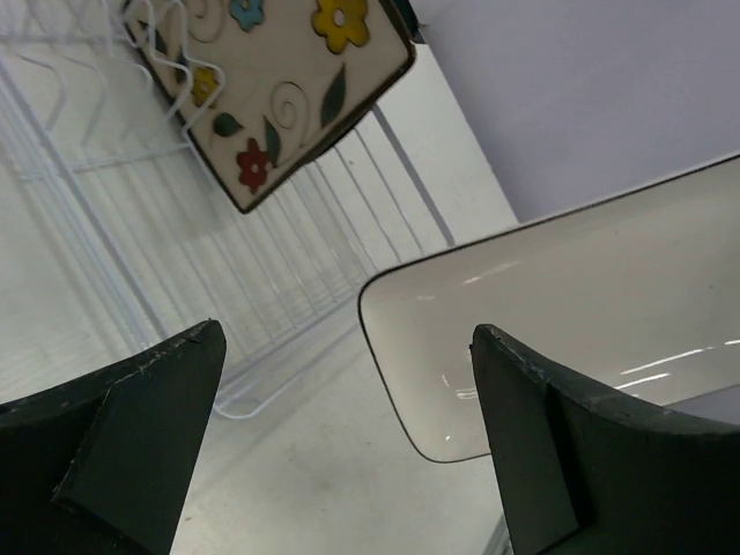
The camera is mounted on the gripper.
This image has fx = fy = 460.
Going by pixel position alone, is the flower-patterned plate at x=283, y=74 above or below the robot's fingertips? above
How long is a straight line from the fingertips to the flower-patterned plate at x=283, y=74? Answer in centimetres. approx. 26.3 cm
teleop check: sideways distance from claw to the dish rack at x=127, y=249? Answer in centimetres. 17.8 cm left
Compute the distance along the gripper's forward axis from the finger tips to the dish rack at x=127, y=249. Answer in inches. approx. 6.3 in
